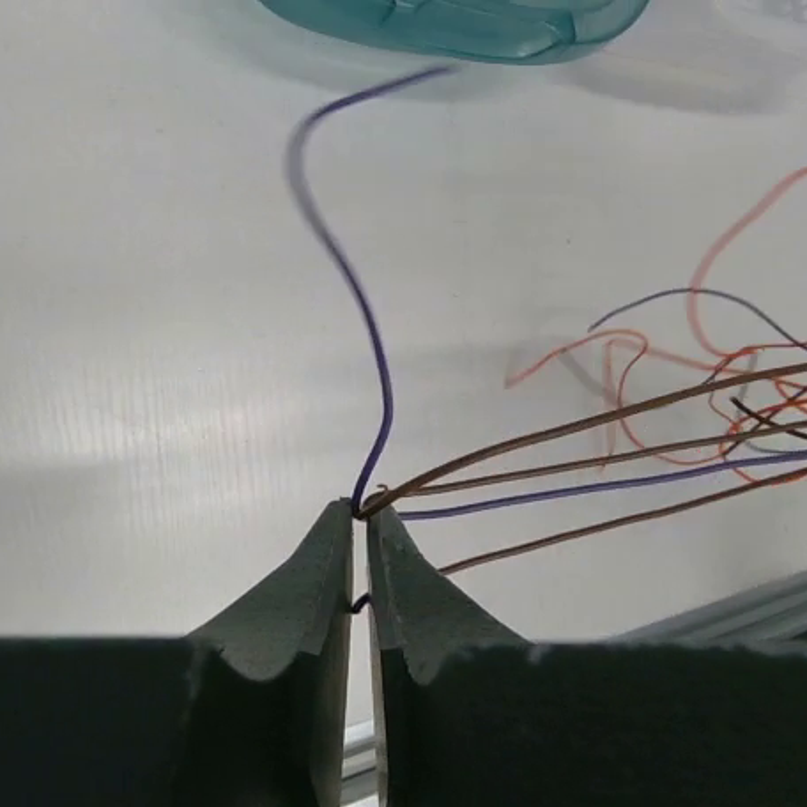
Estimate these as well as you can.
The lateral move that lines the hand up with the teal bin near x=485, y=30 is 7 cm right.
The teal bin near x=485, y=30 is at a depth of 31 cm.
